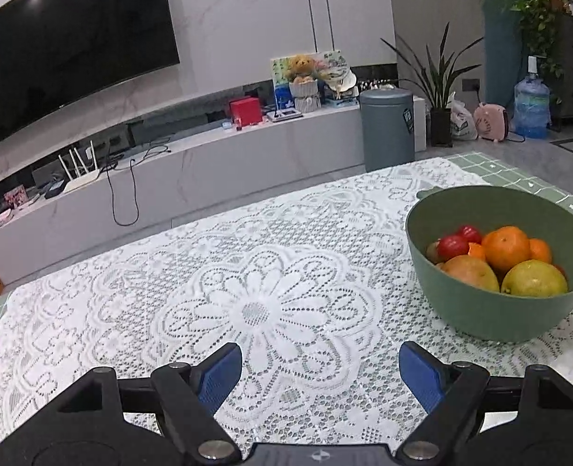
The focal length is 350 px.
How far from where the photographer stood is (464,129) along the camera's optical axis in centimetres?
188.7

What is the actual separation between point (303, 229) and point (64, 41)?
63.12 inches

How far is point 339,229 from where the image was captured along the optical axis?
1.591 feet

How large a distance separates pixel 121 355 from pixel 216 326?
0.388 ft

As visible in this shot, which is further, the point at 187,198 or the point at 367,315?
the point at 187,198

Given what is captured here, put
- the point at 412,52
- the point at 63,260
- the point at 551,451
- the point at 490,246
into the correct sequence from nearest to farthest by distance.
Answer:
the point at 551,451 → the point at 490,246 → the point at 63,260 → the point at 412,52

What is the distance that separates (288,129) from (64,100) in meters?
1.138

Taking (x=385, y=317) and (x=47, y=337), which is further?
(x=47, y=337)

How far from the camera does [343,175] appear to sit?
170.6 cm

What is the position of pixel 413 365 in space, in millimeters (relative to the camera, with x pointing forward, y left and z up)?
(117, -47, -49)

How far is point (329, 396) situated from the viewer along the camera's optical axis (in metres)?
0.265

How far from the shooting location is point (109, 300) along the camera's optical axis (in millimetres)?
440

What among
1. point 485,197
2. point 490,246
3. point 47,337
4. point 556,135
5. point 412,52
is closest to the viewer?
point 490,246

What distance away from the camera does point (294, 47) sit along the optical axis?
1.673 m

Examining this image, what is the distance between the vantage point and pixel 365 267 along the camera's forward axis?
399 millimetres

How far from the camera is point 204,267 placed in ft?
1.527

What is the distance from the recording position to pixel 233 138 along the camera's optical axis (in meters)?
1.555

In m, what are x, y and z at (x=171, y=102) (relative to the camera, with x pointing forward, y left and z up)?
(1.636, 0.598, 0.672)

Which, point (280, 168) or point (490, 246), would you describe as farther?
point (280, 168)

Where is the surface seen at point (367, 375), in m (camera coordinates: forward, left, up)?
(0.274, -0.068, -0.121)

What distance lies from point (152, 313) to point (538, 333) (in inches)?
16.43

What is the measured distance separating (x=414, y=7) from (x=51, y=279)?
2.204 m

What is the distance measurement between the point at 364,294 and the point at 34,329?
48.3cm
